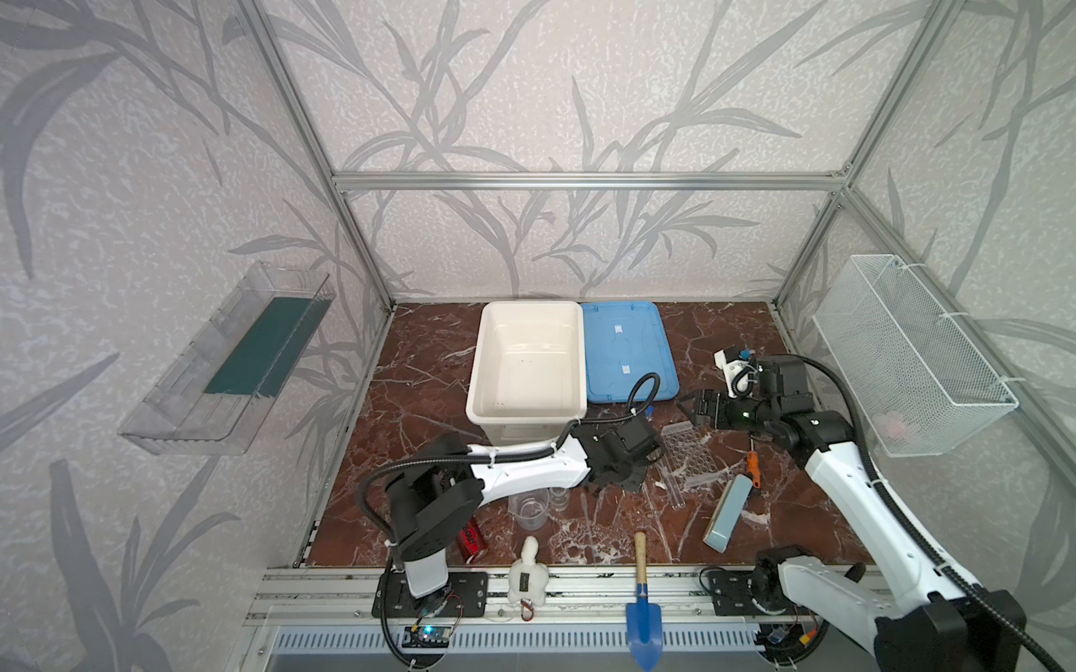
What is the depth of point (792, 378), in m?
0.601
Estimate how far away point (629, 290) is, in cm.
125.7
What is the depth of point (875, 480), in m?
0.484
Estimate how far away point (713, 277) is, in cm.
123.2
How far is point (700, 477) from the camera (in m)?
0.884
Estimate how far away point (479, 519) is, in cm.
84.0
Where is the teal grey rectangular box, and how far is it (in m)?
(735, 497), 0.815 m
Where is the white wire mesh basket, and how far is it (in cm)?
(919, 381), 64.6 cm
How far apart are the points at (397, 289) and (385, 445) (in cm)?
49.9
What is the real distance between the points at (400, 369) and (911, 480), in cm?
117.0
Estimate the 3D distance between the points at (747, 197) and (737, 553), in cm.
81.3
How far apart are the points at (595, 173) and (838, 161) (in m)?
0.558
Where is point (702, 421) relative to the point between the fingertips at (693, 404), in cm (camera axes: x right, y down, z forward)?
-1.2, 1.5, -9.0
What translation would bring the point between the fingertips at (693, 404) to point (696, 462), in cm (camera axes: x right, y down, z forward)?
3.3, 14.1, 8.7
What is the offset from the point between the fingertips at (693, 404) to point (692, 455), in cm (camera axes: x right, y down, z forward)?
3.1, 13.1, 10.7
